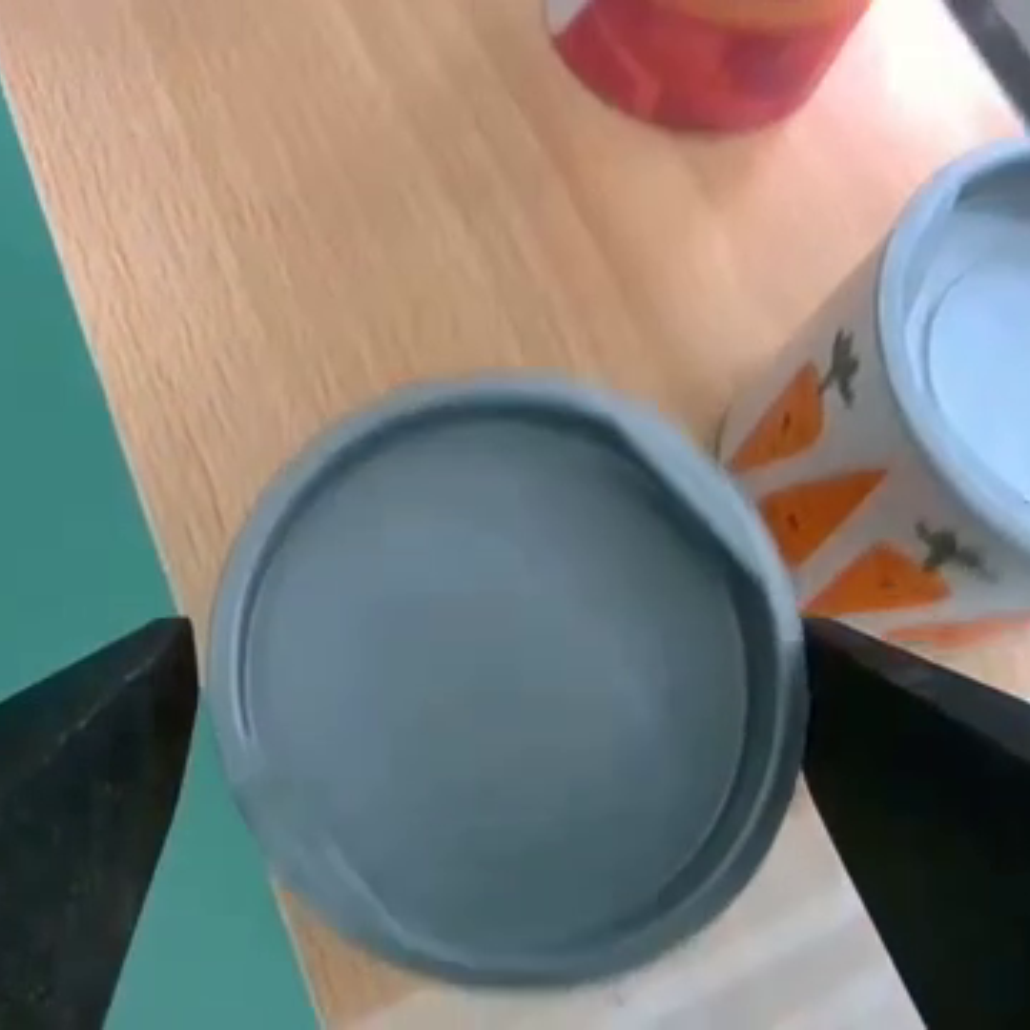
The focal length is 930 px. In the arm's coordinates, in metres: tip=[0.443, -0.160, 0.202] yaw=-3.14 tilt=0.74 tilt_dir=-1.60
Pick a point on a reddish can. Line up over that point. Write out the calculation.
Reddish can: at (702, 52)
Spot straight below the gripper: (513, 661)
Error right in the image ≈ 0.039 m
Error up in the image ≈ 0.114 m
Image right, in the arm's axes = (cos(yaw), sin(yaw)) = (cos(-3.14), sin(-3.14)) = (-1.000, -0.002)
Image up, in the arm's axes = (-sin(yaw), cos(yaw)) = (0.002, -1.000)
Move = error right * image right + error up * image up = 0.039 * (-1.000, -0.002) + 0.114 * (0.002, -1.000) = (-0.039, -0.114) m
Goal = tip + move = (0.443, -0.160) + (-0.039, -0.114) = (0.404, -0.274) m
Length of the move = sqrt((-0.039)^2 + (-0.114)^2) = 0.120 m
Already lined up (within 0.02 m)? 0.120 >= 0.02, so no
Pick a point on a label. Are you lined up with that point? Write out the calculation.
Label: at (822, 510)
Spot straight below the gripper: (513, 661)
Error right in the image ≈ 0.047 m
Error up in the image ≈ 0.025 m
Image right, in the arm's axes = (cos(yaw), sin(yaw)) = (cos(-3.14), sin(-3.14)) = (-1.000, -0.002)
Image up, in the arm's axes = (-sin(yaw), cos(yaw)) = (0.002, -1.000)
Move = error right * image right + error up * image up = 0.047 * (-1.000, -0.002) + 0.025 * (0.002, -1.000) = (-0.047, -0.025) m
Goal = tip + move = (0.443, -0.160) + (-0.047, -0.025) = (0.396, -0.185) m
Length of the move = sqrt((-0.047)^2 + (-0.025)^2) = 0.053 m
Lined up (within 0.02 m)? 0.053 >= 0.02, so no
